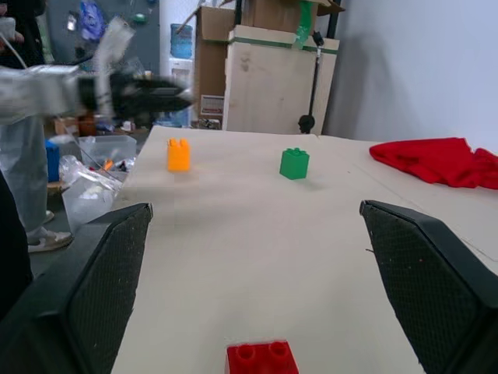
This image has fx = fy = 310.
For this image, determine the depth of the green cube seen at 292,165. 48.2 cm.
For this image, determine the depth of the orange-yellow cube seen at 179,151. 46.4 cm.
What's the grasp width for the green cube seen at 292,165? 4.3 cm.
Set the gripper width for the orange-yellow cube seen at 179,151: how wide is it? 3.1 cm.
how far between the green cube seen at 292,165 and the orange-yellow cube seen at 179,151 17.6 cm.
